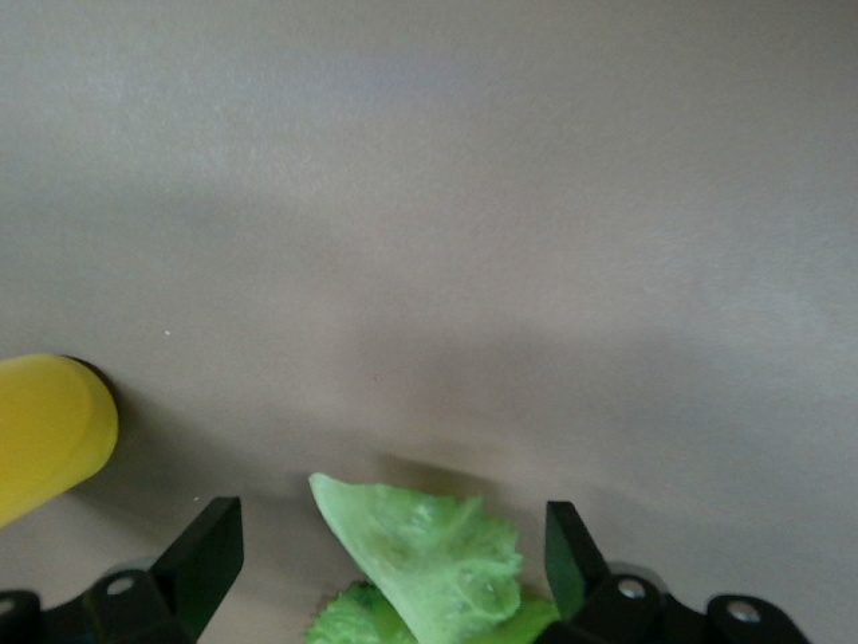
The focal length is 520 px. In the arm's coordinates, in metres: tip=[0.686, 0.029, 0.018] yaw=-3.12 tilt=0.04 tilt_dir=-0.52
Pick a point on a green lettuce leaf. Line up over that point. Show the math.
Green lettuce leaf: pixel (443, 560)
Going straight down, the gripper lands at: (398, 513)
Error right in the image: about 0.014 m
Error up in the image: about -0.009 m
Image right, in the arm's axes = (cos(yaw), sin(yaw)) = (cos(-3.12), sin(-3.12)) = (-1.000, -0.022)
Image up, in the arm's axes = (-sin(yaw), cos(yaw)) = (0.022, -1.000)
Move = error right * image right + error up * image up = 0.014 * (-1.000, -0.022) + (-0.009) * (0.022, -1.000) = (-0.014, 0.009) m
New position = tip + move = (0.686, 0.029) + (-0.014, 0.009) = (0.672, 0.038) m
Length of the move = sqrt((-0.014)^2 + 0.009^2) = 0.017 m
Already lined up (within 0.02 m)? 0.017 < 0.02, so yes
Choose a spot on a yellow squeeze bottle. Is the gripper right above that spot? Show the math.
Yellow squeeze bottle: pixel (58, 409)
Going straight down, the gripper lands at: (398, 513)
Error right in the image: about -0.104 m
Error up in the image: about 0.035 m
Image right, in the arm's axes = (cos(yaw), sin(yaw)) = (cos(-3.12), sin(-3.12)) = (-1.000, -0.022)
Image up, in the arm's axes = (-sin(yaw), cos(yaw)) = (0.022, -1.000)
Move = error right * image right + error up * image up = -0.104 * (-1.000, -0.022) + 0.035 * (0.022, -1.000) = (0.105, -0.033) m
New position = tip + move = (0.686, 0.029) + (0.105, -0.033) = (0.791, -0.004) m
Length of the move = sqrt(0.105^2 + (-0.033)^2) = 0.110 m
Lined up (within 0.02 m)? 0.110 >= 0.02, so no
